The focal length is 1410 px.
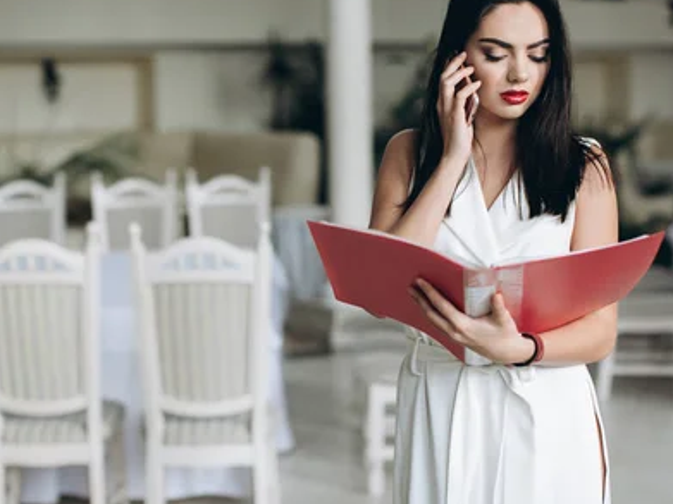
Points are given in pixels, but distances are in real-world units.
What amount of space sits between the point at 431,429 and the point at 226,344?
2.05 meters

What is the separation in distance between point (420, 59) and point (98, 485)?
7.90 m

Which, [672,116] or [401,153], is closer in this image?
[401,153]

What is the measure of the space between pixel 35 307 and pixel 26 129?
7303 mm

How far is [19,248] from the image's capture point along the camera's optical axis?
412cm

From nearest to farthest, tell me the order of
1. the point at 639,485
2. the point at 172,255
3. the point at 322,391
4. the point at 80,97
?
the point at 172,255 → the point at 639,485 → the point at 322,391 → the point at 80,97

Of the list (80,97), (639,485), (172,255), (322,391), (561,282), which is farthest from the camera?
(80,97)

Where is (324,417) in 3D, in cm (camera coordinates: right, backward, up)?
(-5, -622, -73)

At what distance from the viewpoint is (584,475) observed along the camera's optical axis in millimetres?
2161

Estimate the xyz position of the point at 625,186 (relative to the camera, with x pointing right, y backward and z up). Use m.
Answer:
(2.11, -10.36, 0.48)

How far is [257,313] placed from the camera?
414 cm

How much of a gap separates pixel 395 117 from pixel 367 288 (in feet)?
27.6

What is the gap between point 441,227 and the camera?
7.02 feet

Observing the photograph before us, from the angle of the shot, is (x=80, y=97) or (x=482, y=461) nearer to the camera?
(x=482, y=461)

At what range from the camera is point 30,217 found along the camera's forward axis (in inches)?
257

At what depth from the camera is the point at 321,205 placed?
10.1m

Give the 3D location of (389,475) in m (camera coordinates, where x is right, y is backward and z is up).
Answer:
(0.20, -5.36, -0.85)

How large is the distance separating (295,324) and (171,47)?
3.70 m

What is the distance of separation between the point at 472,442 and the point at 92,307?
7.22ft

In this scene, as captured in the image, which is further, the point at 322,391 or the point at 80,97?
the point at 80,97

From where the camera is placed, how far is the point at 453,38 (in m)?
2.09

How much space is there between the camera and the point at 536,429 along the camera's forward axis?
83.7 inches

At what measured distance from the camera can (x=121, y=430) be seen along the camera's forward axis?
461 cm
